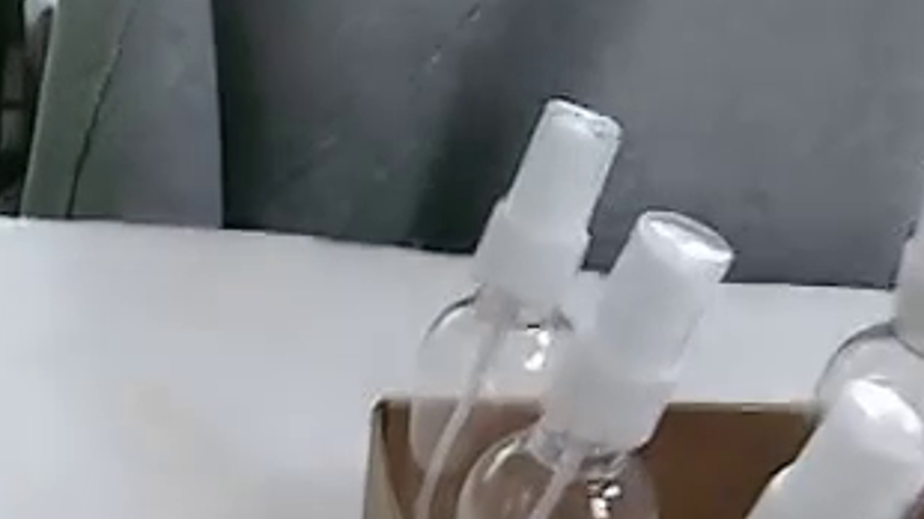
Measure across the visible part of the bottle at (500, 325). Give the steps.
True size: about 10.7 cm
Endpoints: (414, 506), (601, 116)
Apparent size = sqrt((601 - 414)^2 + (506 - 116)^2) = 433 px
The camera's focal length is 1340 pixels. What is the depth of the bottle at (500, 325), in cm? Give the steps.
Depth = focal length * true size / apparent size = 1340 * 10.7 / 433 = 33.1 cm
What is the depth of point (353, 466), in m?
0.411
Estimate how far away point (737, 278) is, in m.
0.555
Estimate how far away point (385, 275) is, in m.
0.498
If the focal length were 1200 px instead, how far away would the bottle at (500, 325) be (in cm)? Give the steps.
Depth = focal length * true size / apparent size = 1200 * 10.7 / 433 = 29.7 cm
